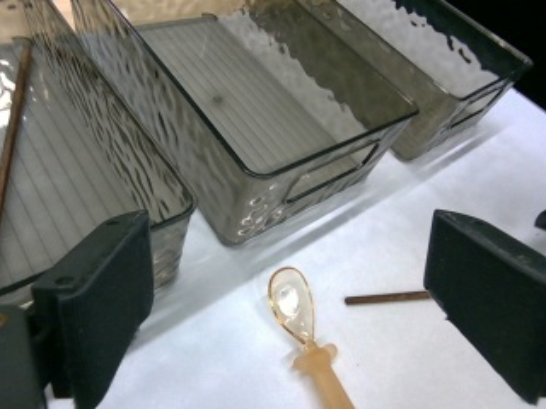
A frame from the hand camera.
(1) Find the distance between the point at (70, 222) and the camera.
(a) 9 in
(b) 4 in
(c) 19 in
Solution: a
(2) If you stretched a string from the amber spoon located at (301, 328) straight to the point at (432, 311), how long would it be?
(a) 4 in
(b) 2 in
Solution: a
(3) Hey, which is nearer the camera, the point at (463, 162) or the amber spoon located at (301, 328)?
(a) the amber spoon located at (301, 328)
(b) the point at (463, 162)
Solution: a
